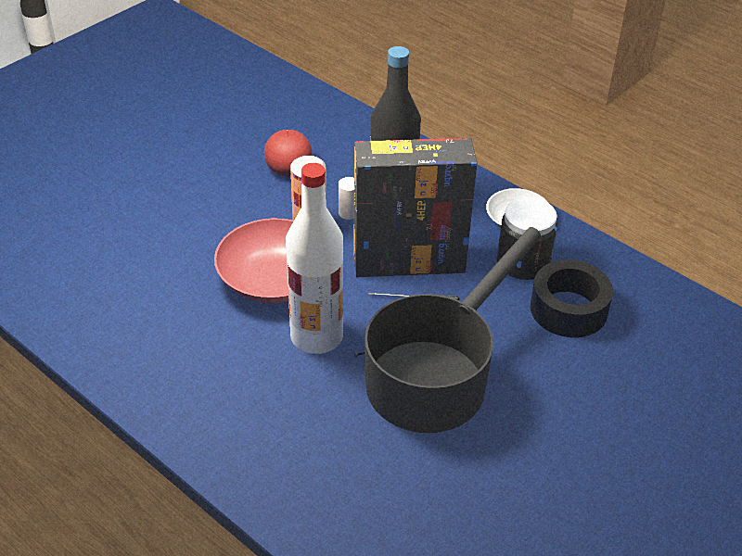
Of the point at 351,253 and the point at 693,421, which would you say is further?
the point at 351,253

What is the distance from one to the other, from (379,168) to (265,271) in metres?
0.27

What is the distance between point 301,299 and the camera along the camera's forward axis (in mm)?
1506

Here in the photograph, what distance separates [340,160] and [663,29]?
1833 millimetres

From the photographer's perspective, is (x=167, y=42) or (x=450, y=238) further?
(x=167, y=42)

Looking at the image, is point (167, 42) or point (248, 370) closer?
point (248, 370)

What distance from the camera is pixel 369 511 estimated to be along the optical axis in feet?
4.54

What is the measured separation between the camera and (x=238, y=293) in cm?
160.7

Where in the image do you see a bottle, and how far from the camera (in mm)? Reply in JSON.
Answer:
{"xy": [314, 269], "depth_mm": 1461}

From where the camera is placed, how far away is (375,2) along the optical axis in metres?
3.45

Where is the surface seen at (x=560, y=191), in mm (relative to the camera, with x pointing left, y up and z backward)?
(-478, 219, -2798)

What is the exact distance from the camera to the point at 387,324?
153.8 cm

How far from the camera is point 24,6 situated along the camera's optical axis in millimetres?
2531

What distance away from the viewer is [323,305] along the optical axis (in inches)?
59.43

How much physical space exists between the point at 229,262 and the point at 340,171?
298 mm

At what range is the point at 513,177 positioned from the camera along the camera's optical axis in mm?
2835

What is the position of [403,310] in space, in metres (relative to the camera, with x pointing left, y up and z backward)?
(-0.046, -0.046, -1.540)

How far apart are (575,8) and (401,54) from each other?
1517mm
